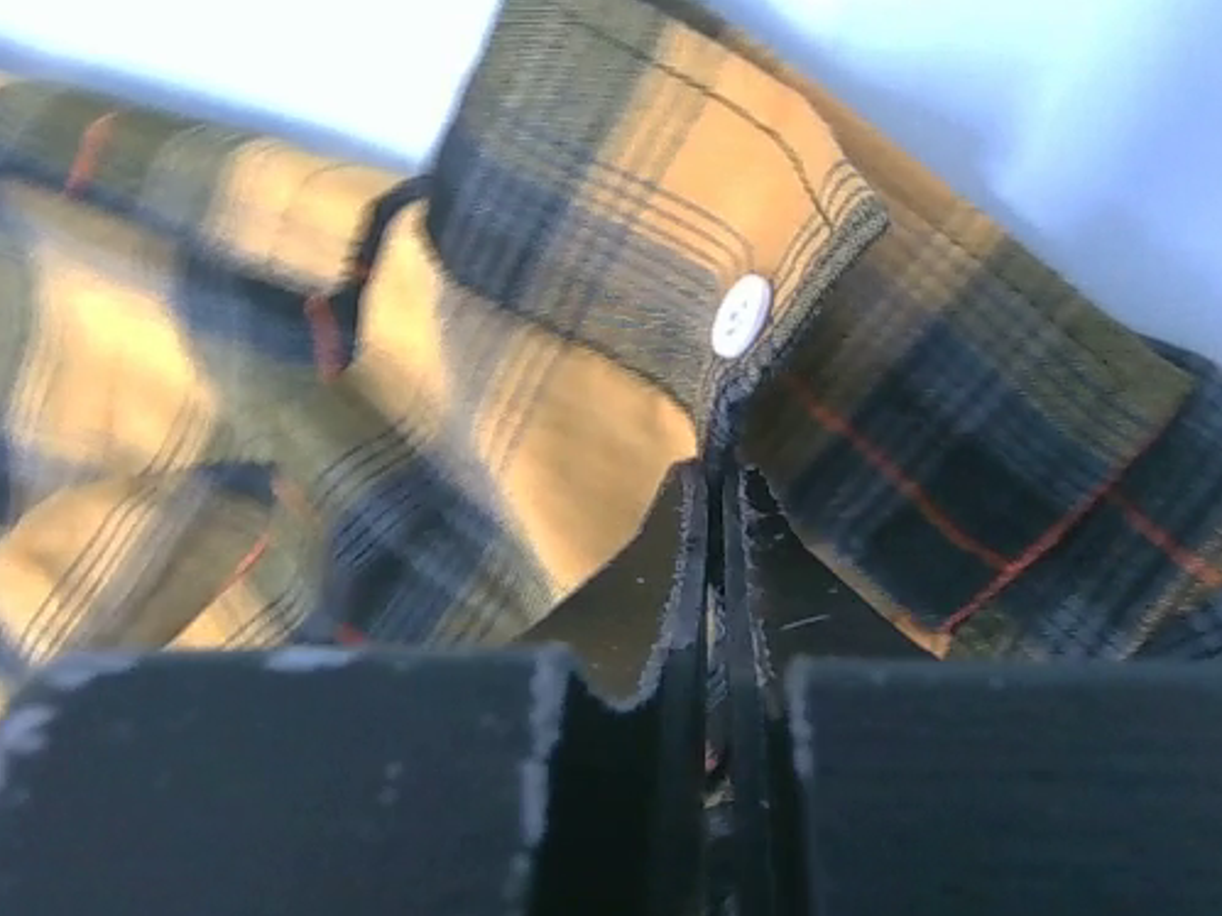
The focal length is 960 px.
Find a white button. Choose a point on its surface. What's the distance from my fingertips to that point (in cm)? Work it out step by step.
Where the fingertips would meet: at (717, 466), depth ≈ 14.9 cm
White button: at (740, 317), depth ≈ 14.1 cm
Forward = object depth - fingertip depth = 14.1 - 14.9 = -0.8 cm
Right of the fingertips ≈ 0.4 cm
Down from the fingertips ≈ -2.3 cm
Total distance = sqrt(forward^2 + right^2 + down^2) = sqrt((-0.8)^2 + 0.4^2 + (-2.3)^2) = 2.5 cm
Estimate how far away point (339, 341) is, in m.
0.20
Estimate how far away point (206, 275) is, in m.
0.20
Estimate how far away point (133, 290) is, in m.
0.21
